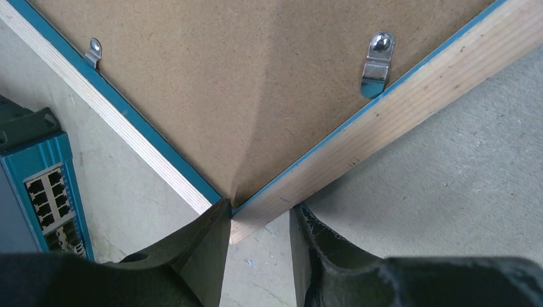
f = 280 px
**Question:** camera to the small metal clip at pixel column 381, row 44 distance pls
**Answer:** 0.090m.

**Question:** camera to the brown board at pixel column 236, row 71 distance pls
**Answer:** 0.117m.

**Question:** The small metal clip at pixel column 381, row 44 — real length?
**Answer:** 0.022m.

